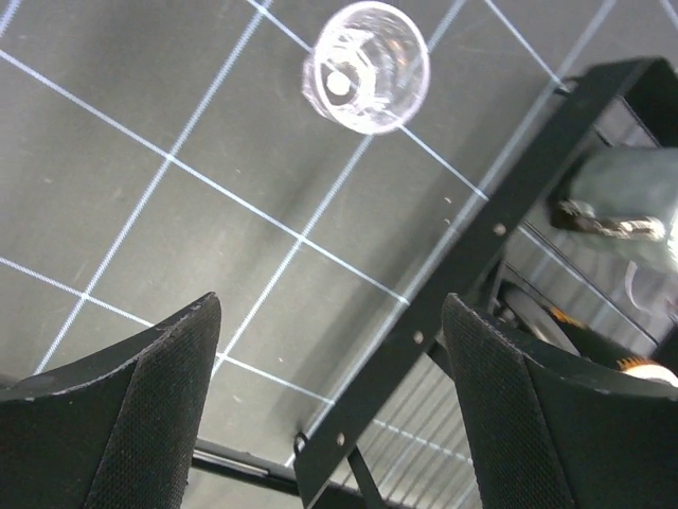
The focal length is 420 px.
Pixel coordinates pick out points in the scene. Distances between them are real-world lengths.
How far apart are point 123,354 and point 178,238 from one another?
7.75 inches

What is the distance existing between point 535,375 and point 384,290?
25.4cm

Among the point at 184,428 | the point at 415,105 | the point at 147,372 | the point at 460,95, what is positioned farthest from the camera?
the point at 460,95

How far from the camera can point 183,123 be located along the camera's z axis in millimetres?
259

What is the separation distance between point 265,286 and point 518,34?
26.7 centimetres

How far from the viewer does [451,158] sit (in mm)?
322

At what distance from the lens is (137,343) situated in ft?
0.335

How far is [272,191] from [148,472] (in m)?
0.216

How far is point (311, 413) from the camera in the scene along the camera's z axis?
353 mm

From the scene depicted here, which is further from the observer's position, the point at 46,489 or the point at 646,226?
the point at 646,226

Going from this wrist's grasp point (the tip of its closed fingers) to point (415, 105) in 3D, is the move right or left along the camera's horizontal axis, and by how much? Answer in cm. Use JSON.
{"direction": "right", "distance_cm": 4.5}

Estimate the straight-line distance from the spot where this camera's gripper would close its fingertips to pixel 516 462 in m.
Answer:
0.077

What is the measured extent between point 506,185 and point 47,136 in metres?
0.302

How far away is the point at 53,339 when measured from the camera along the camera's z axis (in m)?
0.273

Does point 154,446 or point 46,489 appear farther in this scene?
point 154,446

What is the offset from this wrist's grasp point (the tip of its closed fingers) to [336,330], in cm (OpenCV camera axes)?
(0.0, 4.1, 18.7)

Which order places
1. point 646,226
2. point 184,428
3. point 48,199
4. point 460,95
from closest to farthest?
point 184,428 → point 48,199 → point 646,226 → point 460,95

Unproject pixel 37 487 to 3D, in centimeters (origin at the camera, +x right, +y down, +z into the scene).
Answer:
(-4.6, 3.5, 6.3)

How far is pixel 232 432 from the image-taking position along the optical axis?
0.335 meters

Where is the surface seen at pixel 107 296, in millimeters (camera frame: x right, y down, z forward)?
(-155, 26, 275)

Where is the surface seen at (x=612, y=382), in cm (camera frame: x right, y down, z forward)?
(5.0, 2.3, 7.5)

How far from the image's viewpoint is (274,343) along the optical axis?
0.323 meters

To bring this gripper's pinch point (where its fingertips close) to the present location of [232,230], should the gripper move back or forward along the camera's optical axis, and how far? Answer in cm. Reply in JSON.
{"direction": "forward", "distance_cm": 13.8}

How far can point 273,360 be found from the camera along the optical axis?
32.7 cm

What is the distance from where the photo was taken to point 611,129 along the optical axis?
355 mm

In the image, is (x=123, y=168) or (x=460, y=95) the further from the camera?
(x=460, y=95)

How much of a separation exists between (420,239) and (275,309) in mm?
126
